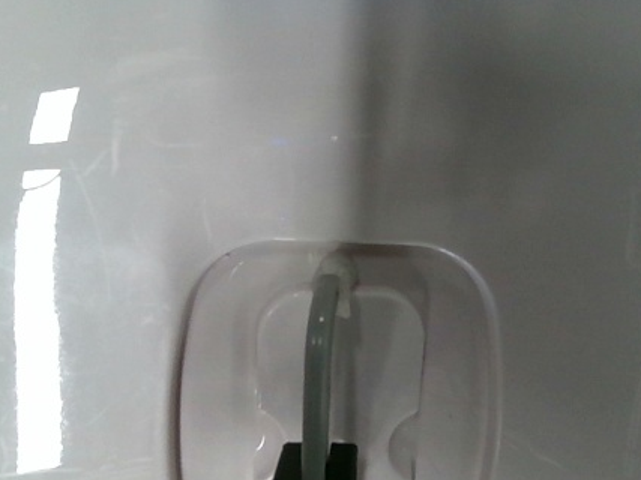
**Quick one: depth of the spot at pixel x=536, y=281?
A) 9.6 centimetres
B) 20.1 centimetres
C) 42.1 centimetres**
B

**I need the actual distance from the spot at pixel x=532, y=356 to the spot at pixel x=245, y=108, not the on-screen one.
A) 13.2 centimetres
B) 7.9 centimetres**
A

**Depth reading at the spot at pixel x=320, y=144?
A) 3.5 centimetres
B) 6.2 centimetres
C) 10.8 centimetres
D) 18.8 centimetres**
D

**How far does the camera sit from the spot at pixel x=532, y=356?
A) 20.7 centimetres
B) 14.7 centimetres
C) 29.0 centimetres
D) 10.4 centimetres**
A

